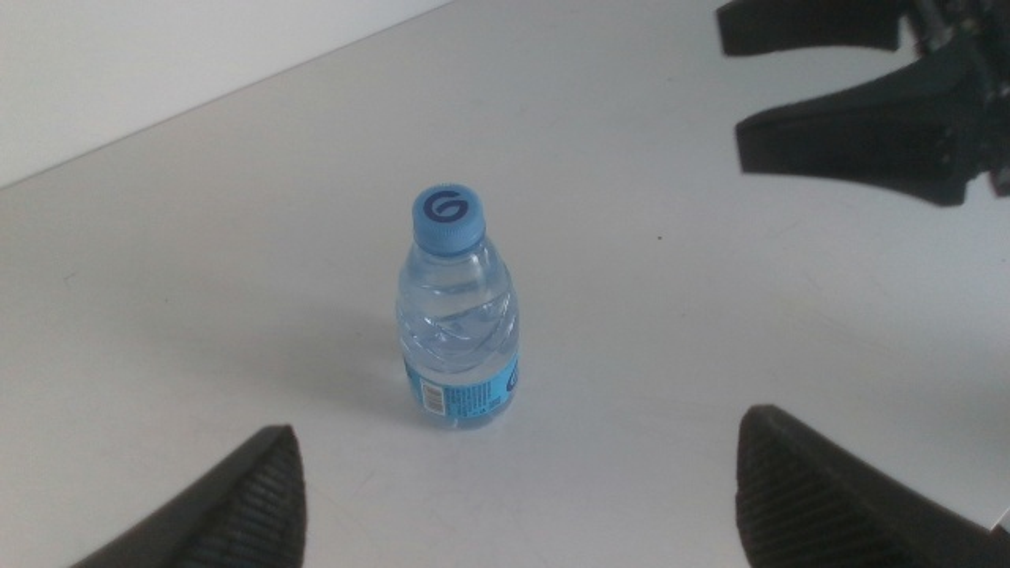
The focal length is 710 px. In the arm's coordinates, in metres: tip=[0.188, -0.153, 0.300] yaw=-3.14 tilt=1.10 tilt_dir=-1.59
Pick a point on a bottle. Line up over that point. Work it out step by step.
Bottle: at (458, 316)
Where the gripper would land: below the image
Error right in the image ≈ -0.024 m
Error up in the image ≈ 0.156 m
Image right, in the arm's axes = (cos(yaw), sin(yaw)) = (cos(-3.14), sin(-3.14)) = (-1.000, -0.002)
Image up, in the arm's axes = (-sin(yaw), cos(yaw)) = (0.002, -1.000)
Move = error right * image right + error up * image up = -0.024 * (-1.000, -0.002) + 0.156 * (0.002, -1.000) = (0.024, -0.156) m
Goal = tip + move = (0.188, -0.153) + (0.024, -0.156) = (0.212, -0.309) m
Length of the move = sqrt(0.024^2 + (-0.156)^2) = 0.158 m
Lined up before moving (within 0.02 m)? 0.158 >= 0.02, so no
